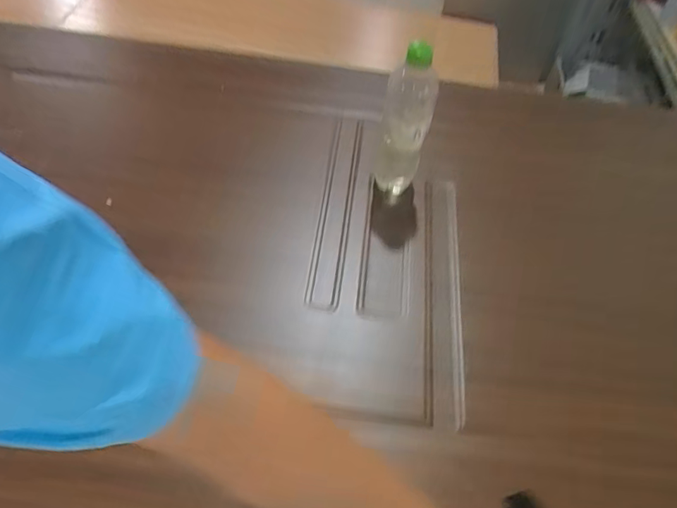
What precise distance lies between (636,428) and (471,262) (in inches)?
10.10

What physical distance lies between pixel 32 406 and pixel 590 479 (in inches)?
19.59

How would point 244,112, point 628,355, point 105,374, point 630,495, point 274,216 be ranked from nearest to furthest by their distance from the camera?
point 105,374
point 630,495
point 628,355
point 274,216
point 244,112

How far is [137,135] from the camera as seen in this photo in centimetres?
78.5

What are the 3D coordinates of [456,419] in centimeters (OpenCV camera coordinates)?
(12.5, 17.3, 52.4)

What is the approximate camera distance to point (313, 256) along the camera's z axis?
645 mm

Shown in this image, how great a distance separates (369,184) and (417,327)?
243 mm

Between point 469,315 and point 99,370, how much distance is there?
45.8 cm

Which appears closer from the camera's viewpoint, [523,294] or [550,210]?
[523,294]

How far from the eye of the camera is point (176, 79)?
888 millimetres

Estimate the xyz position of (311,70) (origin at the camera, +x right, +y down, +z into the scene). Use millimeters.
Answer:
(-47, -317, 861)

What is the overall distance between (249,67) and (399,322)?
1.833 feet

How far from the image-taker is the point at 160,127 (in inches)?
31.71

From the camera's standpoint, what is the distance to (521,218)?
2.384 feet

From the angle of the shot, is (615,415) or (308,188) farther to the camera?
(308,188)

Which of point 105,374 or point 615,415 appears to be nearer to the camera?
point 105,374

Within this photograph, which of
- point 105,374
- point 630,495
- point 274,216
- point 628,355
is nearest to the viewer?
point 105,374

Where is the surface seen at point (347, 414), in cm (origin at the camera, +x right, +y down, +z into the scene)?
(1.0, 16.8, 52.5)

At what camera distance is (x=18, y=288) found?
0.193 meters

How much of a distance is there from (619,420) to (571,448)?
0.069m

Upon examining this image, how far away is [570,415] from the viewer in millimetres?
529

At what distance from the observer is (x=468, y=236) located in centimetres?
67.9

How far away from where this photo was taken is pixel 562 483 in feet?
1.604
